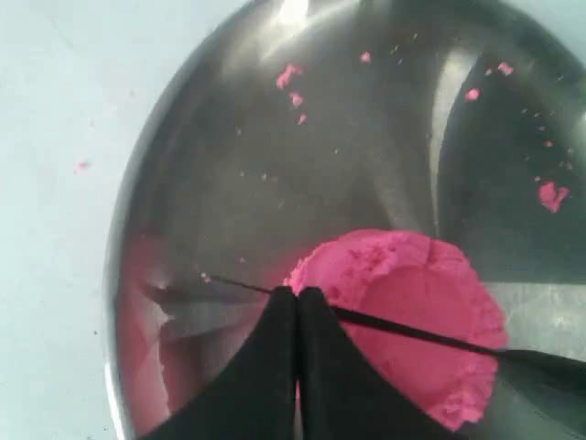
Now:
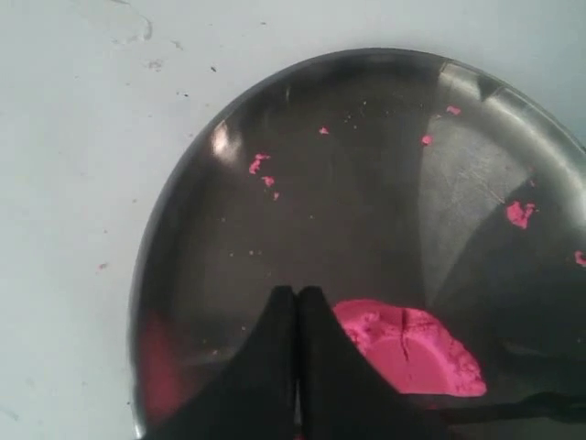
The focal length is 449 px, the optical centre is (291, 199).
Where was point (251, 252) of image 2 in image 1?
[264, 176]
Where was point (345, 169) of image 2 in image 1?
[383, 105]
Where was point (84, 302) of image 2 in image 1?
[55, 204]
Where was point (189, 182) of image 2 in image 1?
[203, 81]
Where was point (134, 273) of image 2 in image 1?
[122, 179]
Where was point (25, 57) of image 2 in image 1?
out of view
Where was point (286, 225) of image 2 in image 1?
[308, 155]
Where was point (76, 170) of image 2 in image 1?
[64, 43]
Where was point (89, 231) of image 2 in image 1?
[71, 119]
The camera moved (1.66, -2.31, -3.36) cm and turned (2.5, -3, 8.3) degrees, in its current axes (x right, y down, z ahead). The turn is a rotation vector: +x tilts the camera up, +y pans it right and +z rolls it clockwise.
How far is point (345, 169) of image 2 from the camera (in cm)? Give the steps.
Same point in image 1: (383, 105)
Lens distortion: small
Without the rotation = (383, 105) rotated by (-2.5, 3, -8.3) degrees = (394, 110)
Parallax in y = 110 - 169 = -59 px
Pixels from centre = 110 - 199 = -89 px
Depth = (focal length × move down - pixels from centre × move ahead) / parallax = (449 × (-2.31) - (-89) × (-3.36)) / (-59) = (-1037.19 - 299.04) / (-59) = -1336.23 / (-59) = 22.6 cm
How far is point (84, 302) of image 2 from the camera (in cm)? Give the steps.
Same point in image 1: (55, 204)
Lens distortion: small
Without the rotation = (55, 204) rotated by (-2.5, 3, -8.3) degrees = (88, 255)
Parallax in y = 255 - 302 = -47 px
Pixels from centre = 255 - 199 = 56 px
Depth = (focal length × move down - pixels from centre × move ahead) / parallax = (449 × (-2.31) - 56 × (-3.36)) / (-47) = (-1037.19 - (-188.16)) / (-47) = -849.03 / (-47) = 18.1 cm
